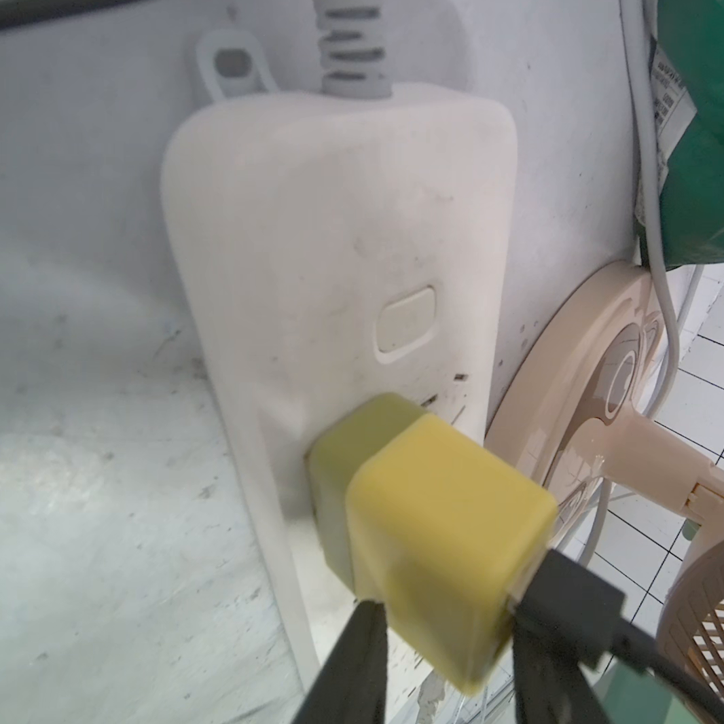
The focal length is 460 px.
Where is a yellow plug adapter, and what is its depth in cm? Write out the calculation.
Pixel: (432, 520)
Opposite edges: (307, 456), (513, 597)
Size in pixels = sqrt((513 - 307)**2 + (597 - 456)**2) = 250 px
True size ~ 4.4 cm
Depth = focal length * true size / size in pixels = 460 * 4.4 / 250 = 8.1 cm
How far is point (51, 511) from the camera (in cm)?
7.9
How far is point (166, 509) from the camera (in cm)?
9.7
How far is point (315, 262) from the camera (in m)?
0.071
